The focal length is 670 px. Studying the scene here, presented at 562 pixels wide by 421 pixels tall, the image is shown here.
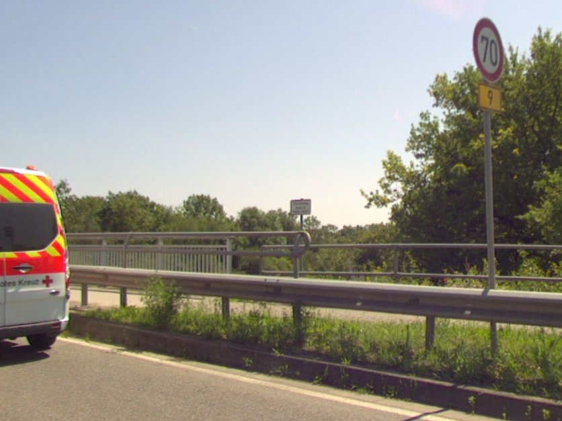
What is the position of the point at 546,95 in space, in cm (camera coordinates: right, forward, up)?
(959, 2345, 402)

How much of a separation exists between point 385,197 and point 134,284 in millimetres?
15280

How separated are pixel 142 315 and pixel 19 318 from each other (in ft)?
11.2

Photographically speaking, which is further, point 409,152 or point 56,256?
point 409,152

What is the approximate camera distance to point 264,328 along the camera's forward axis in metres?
8.28

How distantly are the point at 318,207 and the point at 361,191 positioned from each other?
10.4 m

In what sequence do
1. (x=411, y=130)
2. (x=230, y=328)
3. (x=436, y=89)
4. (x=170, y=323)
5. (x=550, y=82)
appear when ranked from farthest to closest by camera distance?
(x=411, y=130) > (x=436, y=89) > (x=550, y=82) > (x=170, y=323) > (x=230, y=328)

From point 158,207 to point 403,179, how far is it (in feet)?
185

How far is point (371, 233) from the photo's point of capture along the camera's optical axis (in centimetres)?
3488

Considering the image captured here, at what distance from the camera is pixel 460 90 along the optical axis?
85.0 feet

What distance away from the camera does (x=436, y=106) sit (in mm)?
27173

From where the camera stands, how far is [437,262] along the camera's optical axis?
2524 cm

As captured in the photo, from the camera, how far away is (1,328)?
7082 millimetres

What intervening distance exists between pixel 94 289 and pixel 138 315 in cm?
264

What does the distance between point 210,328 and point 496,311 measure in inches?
153

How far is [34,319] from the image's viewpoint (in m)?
7.26

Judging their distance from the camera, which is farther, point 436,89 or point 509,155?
point 436,89

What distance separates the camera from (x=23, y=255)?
7157 millimetres

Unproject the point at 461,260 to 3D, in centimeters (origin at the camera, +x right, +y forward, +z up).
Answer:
(694, 2506, -187)

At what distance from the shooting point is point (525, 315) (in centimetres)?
582

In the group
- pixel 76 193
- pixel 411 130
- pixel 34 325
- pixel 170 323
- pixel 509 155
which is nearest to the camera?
pixel 34 325

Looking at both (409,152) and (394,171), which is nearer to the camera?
(394,171)

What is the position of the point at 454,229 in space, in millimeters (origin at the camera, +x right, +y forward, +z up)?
(7100, 26711, -756)
